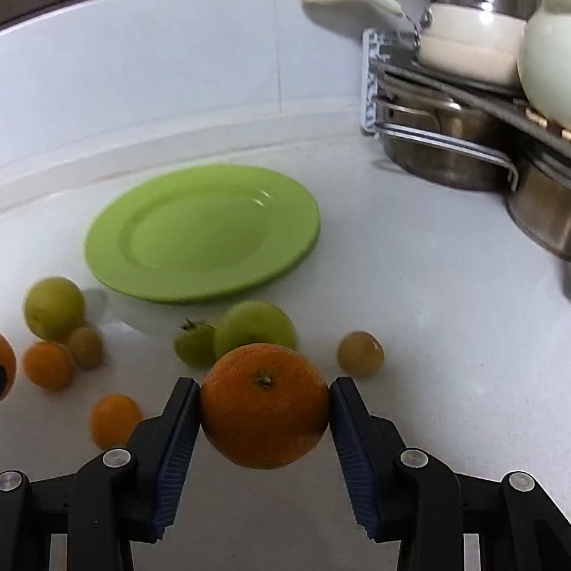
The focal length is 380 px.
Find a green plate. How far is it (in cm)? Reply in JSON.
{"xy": [206, 232], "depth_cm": 35.0}
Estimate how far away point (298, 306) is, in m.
0.28
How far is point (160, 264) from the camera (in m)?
0.32
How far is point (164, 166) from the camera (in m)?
0.48
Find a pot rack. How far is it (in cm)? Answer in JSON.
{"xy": [380, 60], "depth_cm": 41.8}
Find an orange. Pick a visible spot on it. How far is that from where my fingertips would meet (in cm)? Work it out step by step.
Where the fingertips would meet: pixel (267, 389), depth ≈ 12.9 cm
Orange: pixel (264, 398), depth ≈ 10.3 cm
Ahead = object depth - fingertip depth = 10.3 - 12.9 = -2.6 cm
Right of the fingertips ≈ -0.1 cm
Down from the fingertips ≈ -0.5 cm
Total distance = √(ahead² + right² + down²) = √((-2.6)² + (-0.1)² + (-0.5)²) = 2.6 cm
